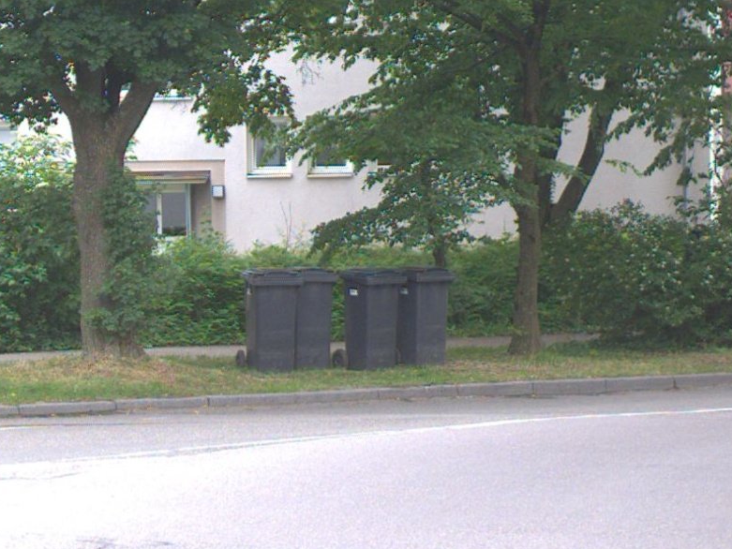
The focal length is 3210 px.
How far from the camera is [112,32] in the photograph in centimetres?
2591

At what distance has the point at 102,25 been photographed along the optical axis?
84.9 ft

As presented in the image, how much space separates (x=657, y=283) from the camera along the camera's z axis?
33.1 m

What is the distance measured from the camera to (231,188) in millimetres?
58567

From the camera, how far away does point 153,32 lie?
26.0 m
